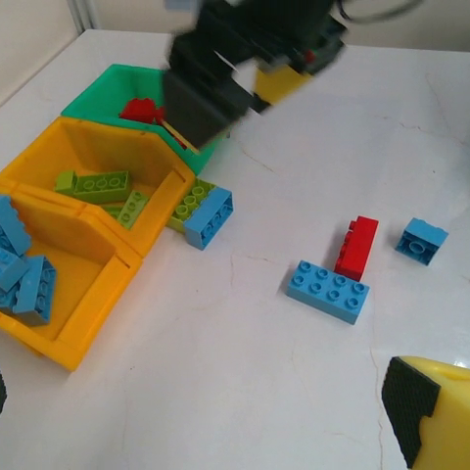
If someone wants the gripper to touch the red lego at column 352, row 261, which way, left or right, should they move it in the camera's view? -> right
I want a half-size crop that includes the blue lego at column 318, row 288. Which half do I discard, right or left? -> left
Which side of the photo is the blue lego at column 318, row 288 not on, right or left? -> left
